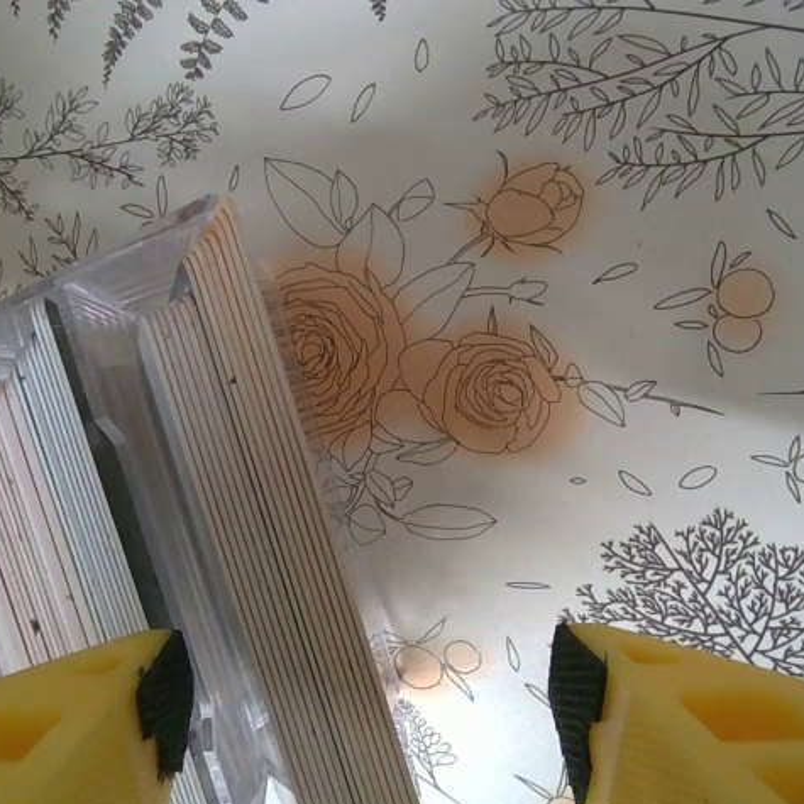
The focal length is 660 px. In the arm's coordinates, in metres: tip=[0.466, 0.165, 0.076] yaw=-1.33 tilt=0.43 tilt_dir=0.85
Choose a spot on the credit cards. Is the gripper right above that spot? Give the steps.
Credit cards: at (259, 510)
Spot straight below the gripper: (379, 643)
Offset right in the image ~ -0.018 m
Offset up in the image ~ 0.020 m
Image right, in the arm's axes = (cos(yaw), sin(yaw)) = (cos(-1.33), sin(-1.33)) = (0.238, -0.971)
Image up, in the arm's axes = (-sin(yaw), cos(yaw)) = (0.971, 0.238)
Move = offset right * image right + offset up * image up = -0.018 * (0.238, -0.971) + 0.020 * (0.971, 0.238) = (0.015, 0.022) m
Target = tip + move = (0.466, 0.165) + (0.015, 0.022) = (0.481, 0.187) m
Distance to move = sqrt(0.015**2 + 0.022**2) = 0.027 m
Lined up (within 0.02 m)? 0.027 >= 0.02, so no
